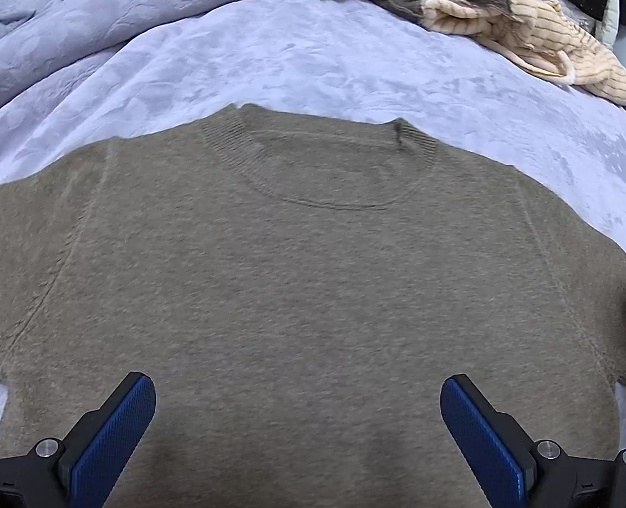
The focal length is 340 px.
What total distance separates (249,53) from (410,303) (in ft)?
0.922

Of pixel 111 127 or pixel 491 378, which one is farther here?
pixel 111 127

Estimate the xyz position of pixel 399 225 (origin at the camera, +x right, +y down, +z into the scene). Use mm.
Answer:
(57, -19, 221)

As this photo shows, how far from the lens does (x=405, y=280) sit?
0.200 meters

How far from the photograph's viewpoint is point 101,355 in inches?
5.89

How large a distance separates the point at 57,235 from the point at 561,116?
1.766 ft

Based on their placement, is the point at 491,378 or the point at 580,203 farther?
the point at 580,203

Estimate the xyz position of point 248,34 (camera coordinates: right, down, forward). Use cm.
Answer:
(-6.9, -24.9, 32.3)

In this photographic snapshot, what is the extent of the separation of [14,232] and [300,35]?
34.1 centimetres

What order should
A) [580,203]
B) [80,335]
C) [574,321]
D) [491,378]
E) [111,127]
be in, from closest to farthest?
1. [80,335]
2. [491,378]
3. [574,321]
4. [111,127]
5. [580,203]

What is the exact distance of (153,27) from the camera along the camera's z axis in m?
0.335

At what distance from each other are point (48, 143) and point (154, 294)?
0.654ft

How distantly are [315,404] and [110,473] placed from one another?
109 mm

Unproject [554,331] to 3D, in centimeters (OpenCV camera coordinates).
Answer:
(17.1, 5.1, 19.2)

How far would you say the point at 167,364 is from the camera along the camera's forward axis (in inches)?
6.14

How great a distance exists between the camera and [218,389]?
0.507 feet

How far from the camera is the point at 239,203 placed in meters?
0.212

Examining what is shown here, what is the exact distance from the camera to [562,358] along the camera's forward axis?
182 mm

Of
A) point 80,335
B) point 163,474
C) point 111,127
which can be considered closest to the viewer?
point 163,474

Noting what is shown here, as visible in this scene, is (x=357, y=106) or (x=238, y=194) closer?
(x=238, y=194)

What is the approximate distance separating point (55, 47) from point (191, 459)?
1.378 ft

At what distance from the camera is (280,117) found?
0.836ft

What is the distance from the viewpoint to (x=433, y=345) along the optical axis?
7.12 inches
